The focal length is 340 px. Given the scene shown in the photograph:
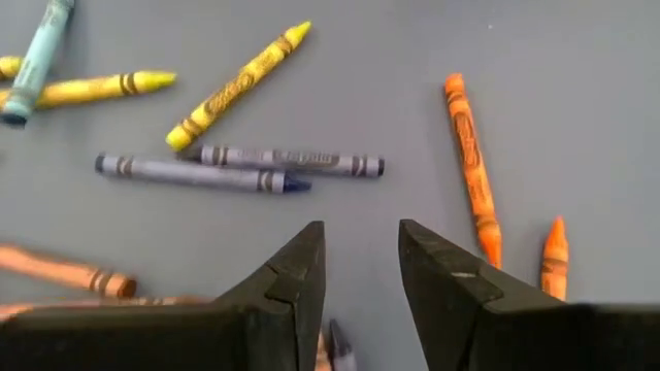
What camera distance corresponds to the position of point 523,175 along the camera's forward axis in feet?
0.503

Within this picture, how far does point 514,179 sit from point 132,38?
199mm

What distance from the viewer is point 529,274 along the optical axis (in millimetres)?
139

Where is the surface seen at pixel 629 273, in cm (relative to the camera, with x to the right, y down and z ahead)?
(12.7, 3.8, 14.0)

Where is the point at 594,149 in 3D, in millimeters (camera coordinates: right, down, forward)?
(126, -16, 159)

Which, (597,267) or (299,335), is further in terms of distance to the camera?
(597,267)

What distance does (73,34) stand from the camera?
0.169 metres

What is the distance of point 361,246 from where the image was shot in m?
0.141

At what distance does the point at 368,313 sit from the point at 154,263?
0.089 meters

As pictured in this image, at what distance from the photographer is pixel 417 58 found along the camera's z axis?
0.172 metres

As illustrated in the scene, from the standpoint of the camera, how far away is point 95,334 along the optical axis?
0.114 feet

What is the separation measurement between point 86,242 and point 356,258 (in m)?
0.111

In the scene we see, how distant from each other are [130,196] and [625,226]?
0.217m

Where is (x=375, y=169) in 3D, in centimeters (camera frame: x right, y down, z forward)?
(2.0, -0.6, 14.5)

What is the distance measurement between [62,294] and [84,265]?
0.013 metres

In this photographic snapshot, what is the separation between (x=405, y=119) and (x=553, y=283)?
0.303 feet

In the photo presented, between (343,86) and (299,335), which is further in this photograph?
(343,86)

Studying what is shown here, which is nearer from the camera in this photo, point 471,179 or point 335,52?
point 471,179

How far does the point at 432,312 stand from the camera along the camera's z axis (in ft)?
0.261

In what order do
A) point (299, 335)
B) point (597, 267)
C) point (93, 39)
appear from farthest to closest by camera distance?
point (93, 39), point (597, 267), point (299, 335)

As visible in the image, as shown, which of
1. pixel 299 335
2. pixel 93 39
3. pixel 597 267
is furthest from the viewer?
pixel 93 39

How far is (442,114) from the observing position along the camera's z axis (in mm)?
162

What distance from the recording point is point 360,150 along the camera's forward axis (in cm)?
15.5
